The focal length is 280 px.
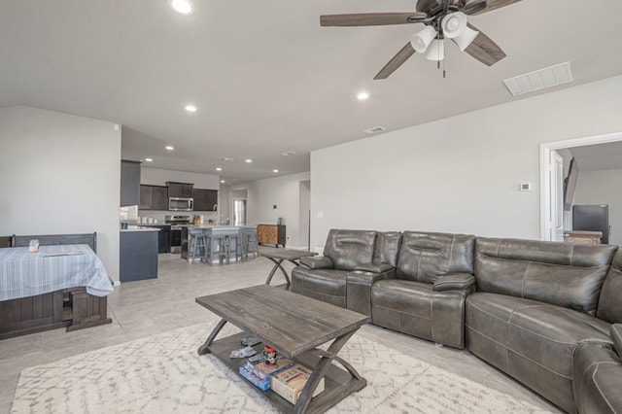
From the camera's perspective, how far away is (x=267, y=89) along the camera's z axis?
11.1 feet

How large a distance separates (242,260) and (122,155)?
4.00 metres

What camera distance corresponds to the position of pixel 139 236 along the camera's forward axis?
17.0 ft

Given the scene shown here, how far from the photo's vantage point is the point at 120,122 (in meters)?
4.63

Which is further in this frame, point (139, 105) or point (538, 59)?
point (139, 105)

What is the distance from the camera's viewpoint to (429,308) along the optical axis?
2.71 metres

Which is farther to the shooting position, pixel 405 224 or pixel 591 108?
pixel 405 224

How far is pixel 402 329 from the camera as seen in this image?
2.89 meters

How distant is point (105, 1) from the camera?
1945 millimetres

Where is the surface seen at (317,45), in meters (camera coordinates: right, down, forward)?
(0.05, -1.40, 2.45)

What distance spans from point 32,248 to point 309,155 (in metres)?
5.33

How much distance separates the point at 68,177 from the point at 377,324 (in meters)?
4.83

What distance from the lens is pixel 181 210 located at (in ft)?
31.8

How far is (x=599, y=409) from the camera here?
48.8 inches

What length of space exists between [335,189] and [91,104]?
4.33 meters

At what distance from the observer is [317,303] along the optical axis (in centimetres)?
229

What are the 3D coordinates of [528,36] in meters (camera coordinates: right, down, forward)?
(1.79, -1.40, 2.33)

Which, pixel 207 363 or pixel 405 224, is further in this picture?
pixel 405 224

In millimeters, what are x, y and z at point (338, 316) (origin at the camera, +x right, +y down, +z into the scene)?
(196, 773, 2002)

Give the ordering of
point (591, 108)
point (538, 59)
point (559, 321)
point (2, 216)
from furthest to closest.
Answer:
point (2, 216) > point (591, 108) > point (538, 59) > point (559, 321)

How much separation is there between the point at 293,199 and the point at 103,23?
8421 millimetres

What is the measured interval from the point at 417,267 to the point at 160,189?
341 inches

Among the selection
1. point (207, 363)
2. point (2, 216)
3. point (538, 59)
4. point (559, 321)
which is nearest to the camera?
point (559, 321)
